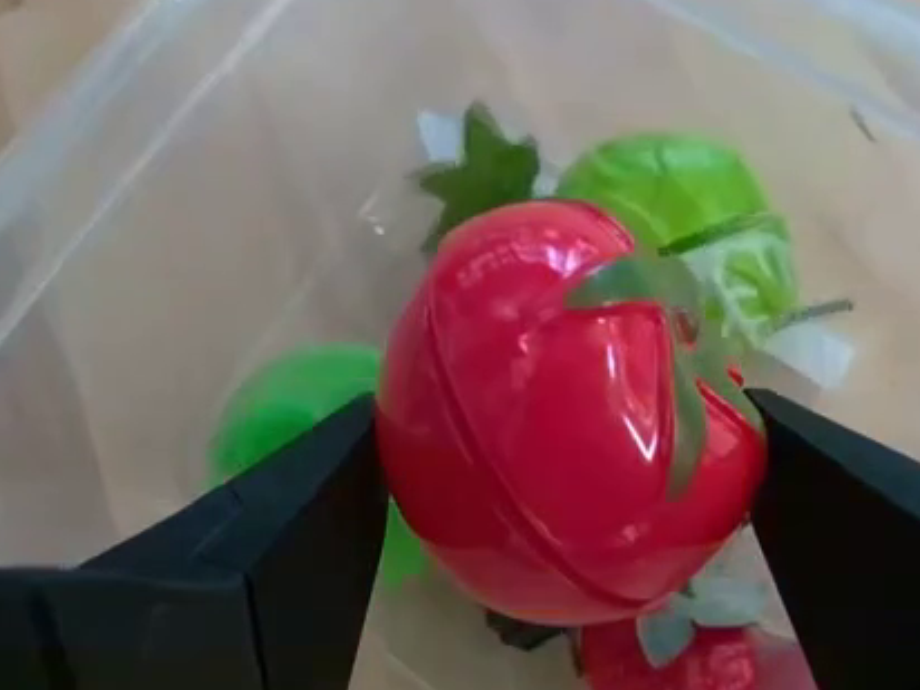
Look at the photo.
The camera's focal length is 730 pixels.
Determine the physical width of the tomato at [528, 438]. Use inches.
1.5
